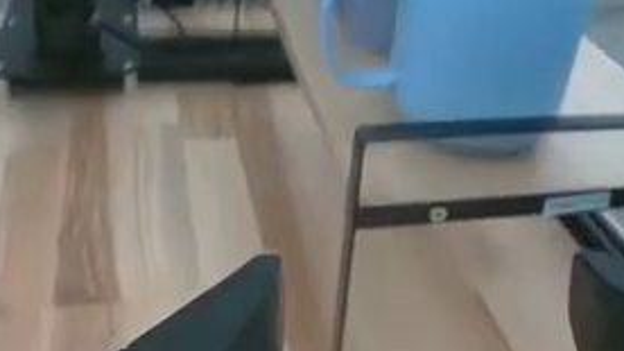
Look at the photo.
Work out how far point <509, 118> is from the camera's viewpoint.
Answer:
about 0.312m
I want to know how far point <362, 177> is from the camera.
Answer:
about 0.321m
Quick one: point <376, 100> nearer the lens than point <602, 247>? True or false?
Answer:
true
